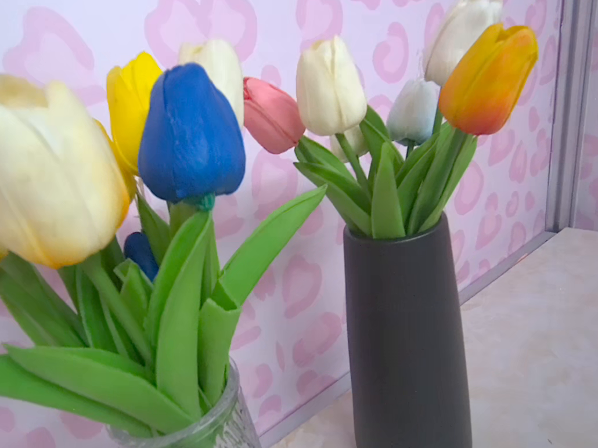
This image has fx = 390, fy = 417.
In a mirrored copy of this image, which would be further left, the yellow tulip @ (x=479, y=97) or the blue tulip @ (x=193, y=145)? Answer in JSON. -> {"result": "the yellow tulip"}
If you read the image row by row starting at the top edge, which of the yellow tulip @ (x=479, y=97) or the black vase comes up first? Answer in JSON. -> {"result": "the yellow tulip"}
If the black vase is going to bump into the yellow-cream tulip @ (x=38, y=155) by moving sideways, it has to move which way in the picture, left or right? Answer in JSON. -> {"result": "left"}
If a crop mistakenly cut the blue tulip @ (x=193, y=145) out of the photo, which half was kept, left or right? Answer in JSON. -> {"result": "right"}
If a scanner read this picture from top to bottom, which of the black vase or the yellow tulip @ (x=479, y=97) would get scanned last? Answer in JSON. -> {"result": "the black vase"}
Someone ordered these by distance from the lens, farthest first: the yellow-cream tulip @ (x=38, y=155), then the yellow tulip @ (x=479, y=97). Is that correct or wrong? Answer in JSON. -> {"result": "wrong"}
